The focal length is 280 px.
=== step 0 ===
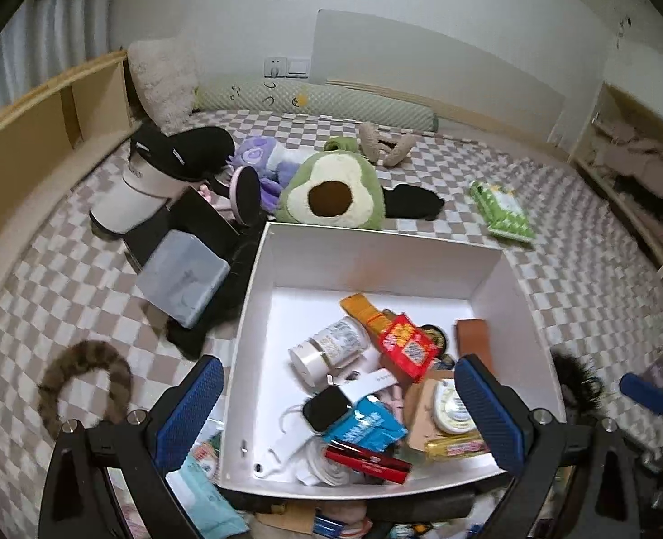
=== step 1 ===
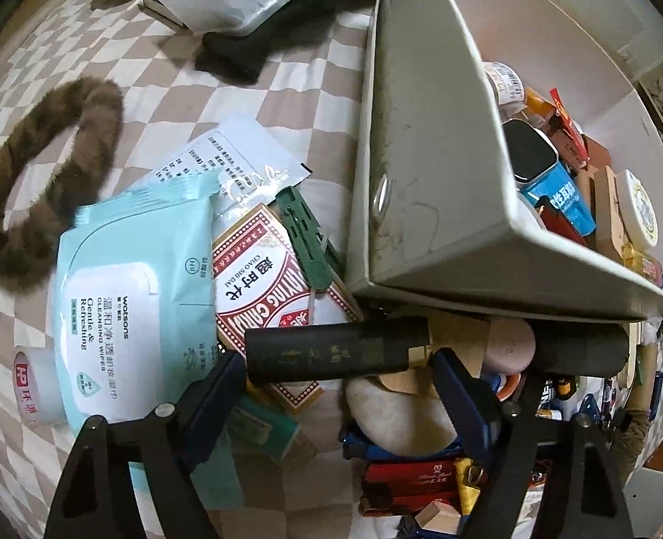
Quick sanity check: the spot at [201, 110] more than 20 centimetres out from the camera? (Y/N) N
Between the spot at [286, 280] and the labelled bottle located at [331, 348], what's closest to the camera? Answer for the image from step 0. It's the labelled bottle located at [331, 348].
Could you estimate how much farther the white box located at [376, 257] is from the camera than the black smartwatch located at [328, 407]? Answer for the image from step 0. The gap is 10.3 centimetres.
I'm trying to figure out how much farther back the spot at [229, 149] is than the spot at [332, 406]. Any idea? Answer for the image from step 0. The gap is 26.2 centimetres.
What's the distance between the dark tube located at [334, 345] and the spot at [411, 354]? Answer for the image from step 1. Estimated: 3.2 centimetres.
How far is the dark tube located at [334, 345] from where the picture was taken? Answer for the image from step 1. Roughly 10.6 centimetres.
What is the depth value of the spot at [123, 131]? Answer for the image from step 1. The depth is 13.0 centimetres.
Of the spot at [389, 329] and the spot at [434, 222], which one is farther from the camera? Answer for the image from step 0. It would be the spot at [434, 222].
